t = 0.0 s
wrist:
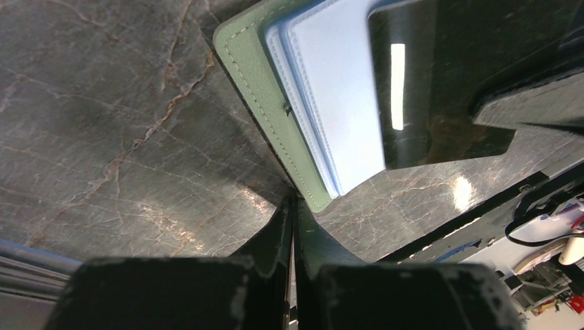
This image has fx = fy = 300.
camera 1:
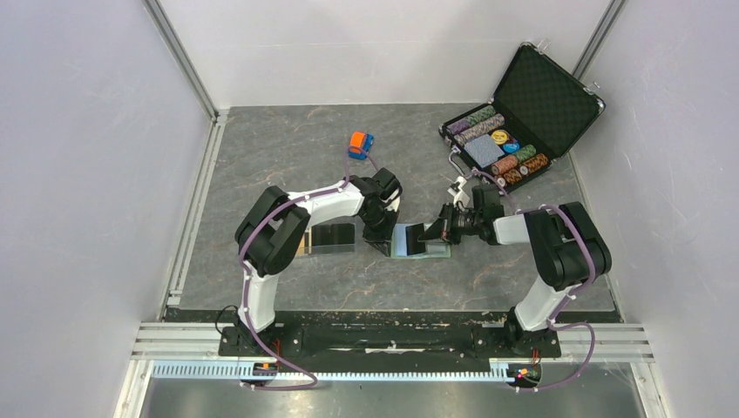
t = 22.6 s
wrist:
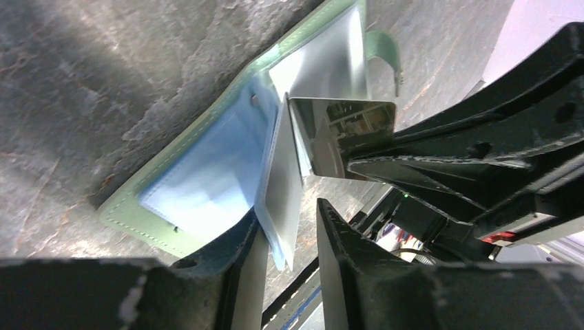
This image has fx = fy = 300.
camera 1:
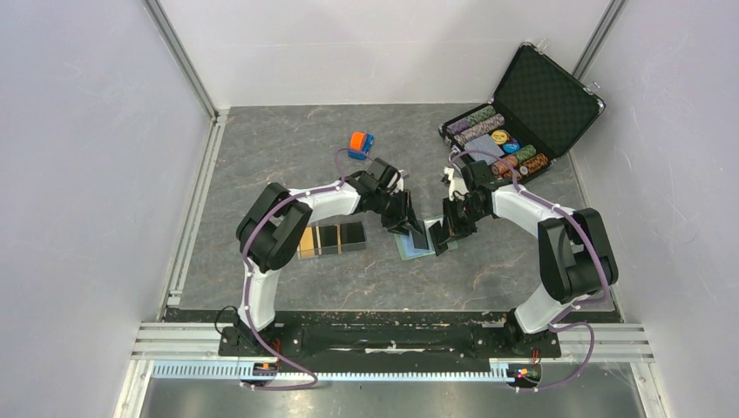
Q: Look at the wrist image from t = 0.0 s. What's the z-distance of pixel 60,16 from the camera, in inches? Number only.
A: 2.6
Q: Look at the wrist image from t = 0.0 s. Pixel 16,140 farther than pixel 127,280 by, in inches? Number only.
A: 1.9
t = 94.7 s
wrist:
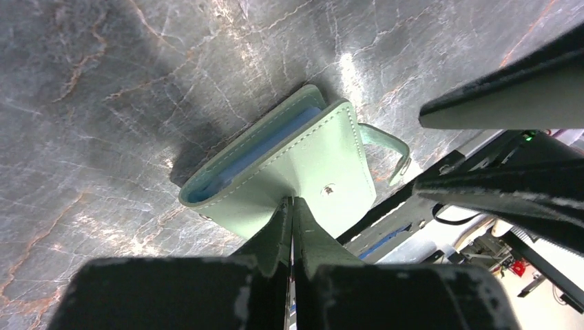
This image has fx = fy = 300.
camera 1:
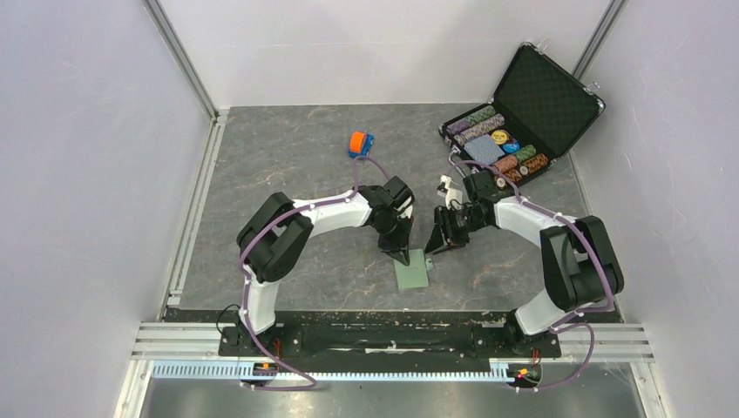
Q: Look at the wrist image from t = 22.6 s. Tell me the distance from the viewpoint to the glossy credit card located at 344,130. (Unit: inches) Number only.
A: 6.7
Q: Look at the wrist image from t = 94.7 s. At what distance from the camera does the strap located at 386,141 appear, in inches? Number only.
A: 6.1
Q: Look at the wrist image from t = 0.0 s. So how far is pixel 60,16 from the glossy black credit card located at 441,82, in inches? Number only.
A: 4.3
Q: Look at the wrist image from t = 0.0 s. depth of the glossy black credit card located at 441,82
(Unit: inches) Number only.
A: 4.0
